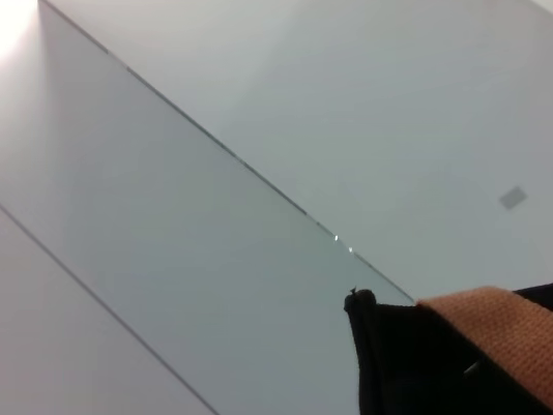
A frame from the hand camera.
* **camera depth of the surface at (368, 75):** 88.5cm
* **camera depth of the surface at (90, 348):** 58.2cm
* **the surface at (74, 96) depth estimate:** 92.6cm
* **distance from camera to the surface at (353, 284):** 87.5cm
